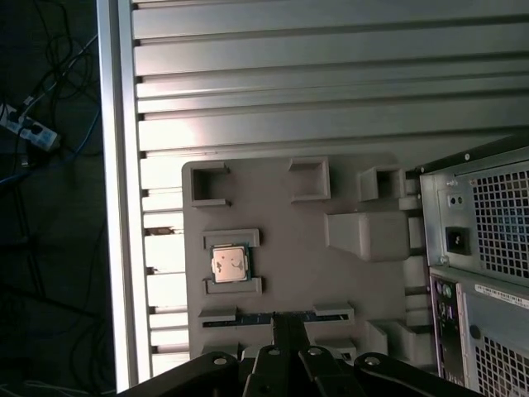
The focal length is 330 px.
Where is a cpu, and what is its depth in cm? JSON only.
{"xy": [229, 264], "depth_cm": 31.3}
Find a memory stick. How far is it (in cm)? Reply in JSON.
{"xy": [252, 314], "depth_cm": 32.3}
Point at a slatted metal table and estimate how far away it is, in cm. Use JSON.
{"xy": [289, 82], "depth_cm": 34.2}
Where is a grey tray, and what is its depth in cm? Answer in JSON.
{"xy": [281, 208], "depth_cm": 32.9}
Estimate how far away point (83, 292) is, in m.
1.15
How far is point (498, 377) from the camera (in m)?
0.24
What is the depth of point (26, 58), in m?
1.18
